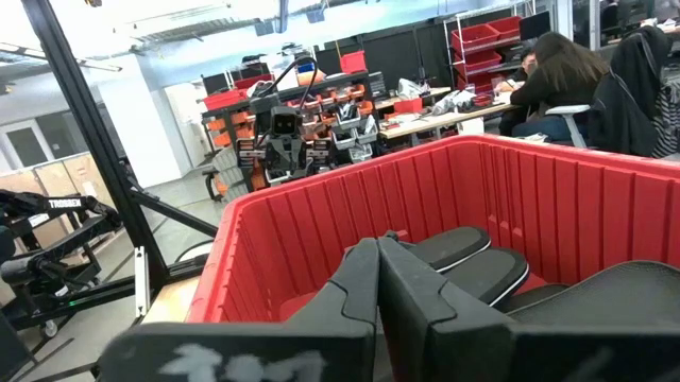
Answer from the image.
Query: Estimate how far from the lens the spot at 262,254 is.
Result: 54.0 cm
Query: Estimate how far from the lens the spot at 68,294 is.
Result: 79.0 cm
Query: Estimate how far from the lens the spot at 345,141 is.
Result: 244.9 cm
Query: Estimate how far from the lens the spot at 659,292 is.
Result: 26.0 cm
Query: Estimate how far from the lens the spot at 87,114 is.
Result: 66.9 cm
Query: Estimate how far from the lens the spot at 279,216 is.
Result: 56.4 cm
